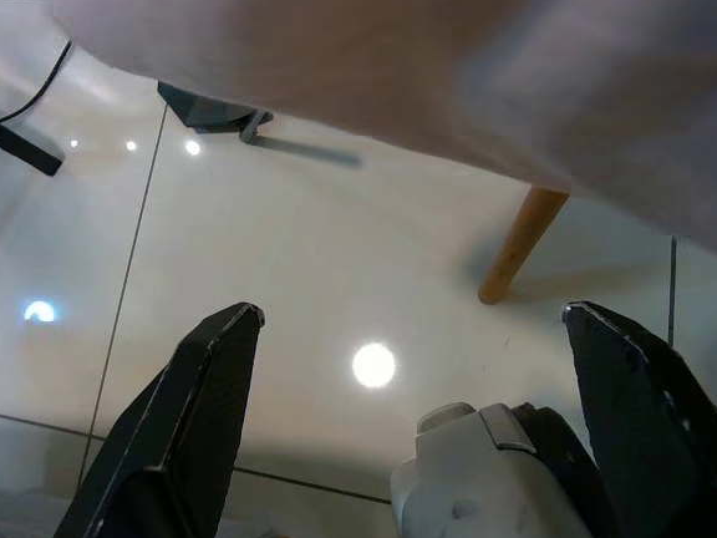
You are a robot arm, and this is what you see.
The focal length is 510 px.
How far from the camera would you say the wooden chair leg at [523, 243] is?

17.3 inches

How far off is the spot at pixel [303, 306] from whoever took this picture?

23.4 inches

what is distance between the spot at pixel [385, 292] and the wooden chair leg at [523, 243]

7.0 inches

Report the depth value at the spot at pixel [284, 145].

25.7 inches

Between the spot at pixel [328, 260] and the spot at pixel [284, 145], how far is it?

6.6 inches

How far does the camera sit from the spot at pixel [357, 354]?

22.3 inches

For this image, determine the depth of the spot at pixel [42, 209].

29.2 inches

